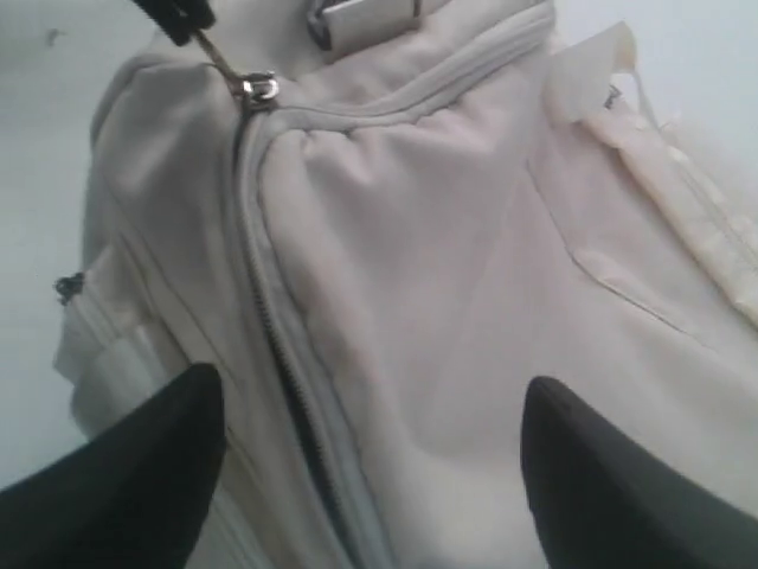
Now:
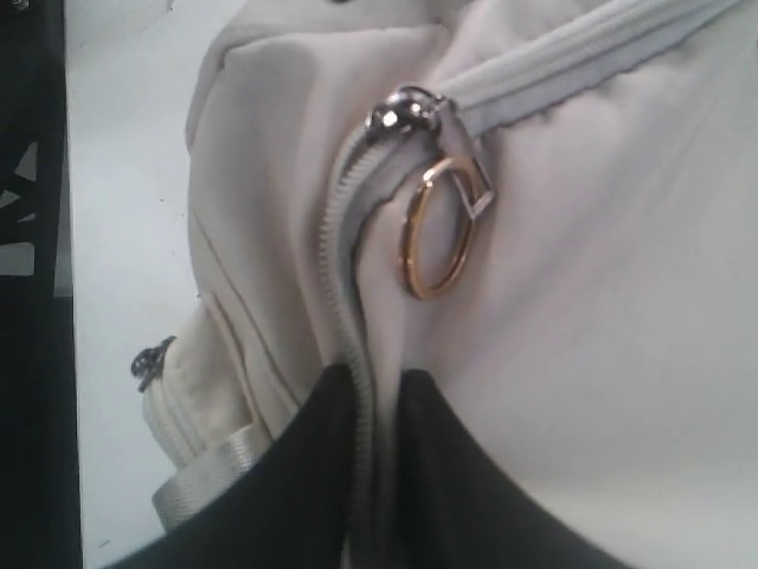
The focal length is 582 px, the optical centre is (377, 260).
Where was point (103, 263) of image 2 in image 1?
out of view
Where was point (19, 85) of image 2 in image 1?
out of view
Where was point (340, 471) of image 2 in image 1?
on the gripper
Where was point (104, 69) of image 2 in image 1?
out of view
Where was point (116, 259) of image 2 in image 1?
out of view
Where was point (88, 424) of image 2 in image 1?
out of view
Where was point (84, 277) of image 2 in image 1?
out of view
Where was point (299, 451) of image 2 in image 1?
on the gripper
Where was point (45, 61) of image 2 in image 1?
out of view
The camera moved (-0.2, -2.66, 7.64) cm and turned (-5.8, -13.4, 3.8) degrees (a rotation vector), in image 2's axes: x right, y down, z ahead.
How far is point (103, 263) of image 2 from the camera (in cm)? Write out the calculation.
In image 1: out of view, so can't triangulate
Depth ≈ 33.1 cm
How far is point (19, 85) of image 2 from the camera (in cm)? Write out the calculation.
In image 1: out of view, so can't triangulate
Depth ≈ 36.4 cm
